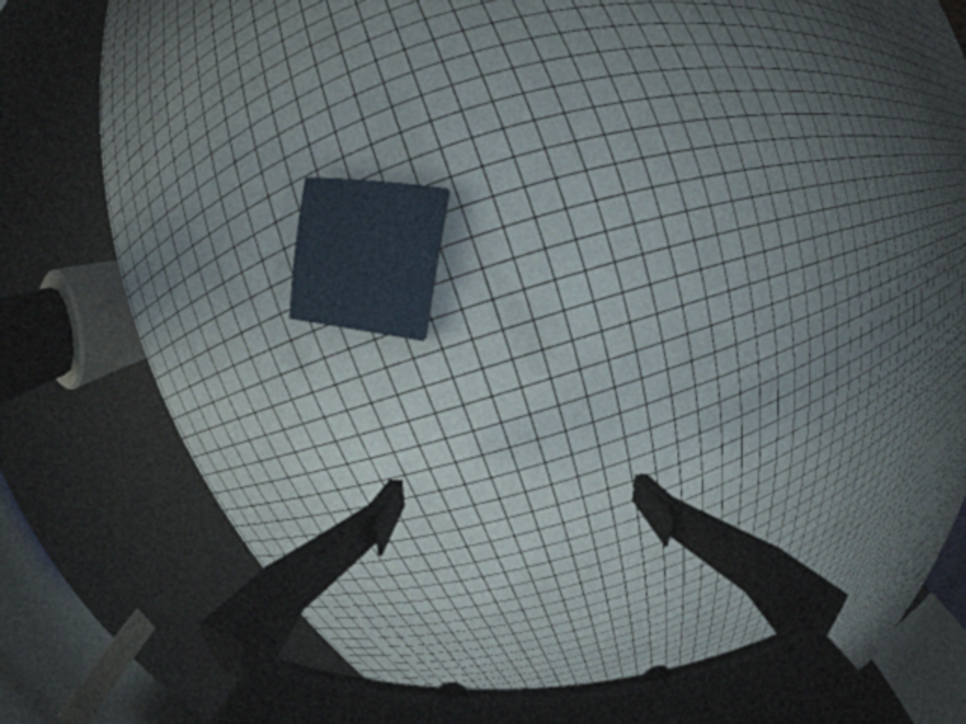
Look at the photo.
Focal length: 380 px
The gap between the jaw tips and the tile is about 11.5 cm.
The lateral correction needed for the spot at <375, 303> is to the left.
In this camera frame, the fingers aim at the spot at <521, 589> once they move down.
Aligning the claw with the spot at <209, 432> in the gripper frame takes 17.9 cm to the left and 0.7 cm up.
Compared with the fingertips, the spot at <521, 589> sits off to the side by 0.7 cm to the right.
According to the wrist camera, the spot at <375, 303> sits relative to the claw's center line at 7.6 cm up.
